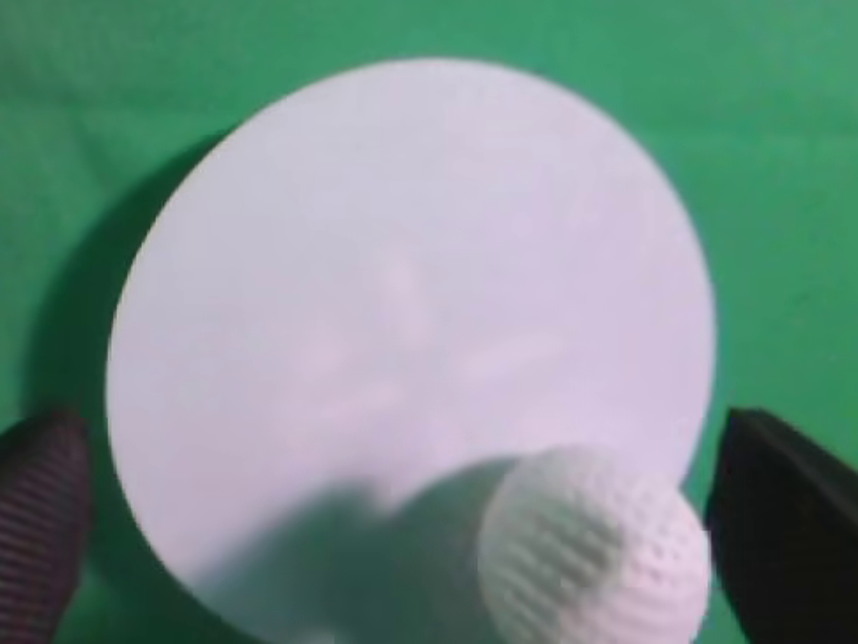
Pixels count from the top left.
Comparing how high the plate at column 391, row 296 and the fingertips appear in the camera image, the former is higher.
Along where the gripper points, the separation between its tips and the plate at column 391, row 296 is 5 cm.
